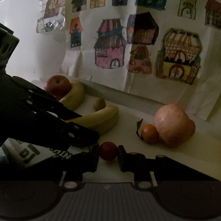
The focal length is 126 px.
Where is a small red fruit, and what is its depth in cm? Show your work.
Location: (108, 151)
Endpoints: (108, 141), (108, 161)
Apparent span = 161 - 141 = 20 px
Actual span ~ 2.3 cm
Depth = focal length * actual span / apparent span = 126 * 2.3 / 20 = 14.5 cm
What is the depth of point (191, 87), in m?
0.190
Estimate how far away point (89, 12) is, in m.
0.203
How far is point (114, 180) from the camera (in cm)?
14.7
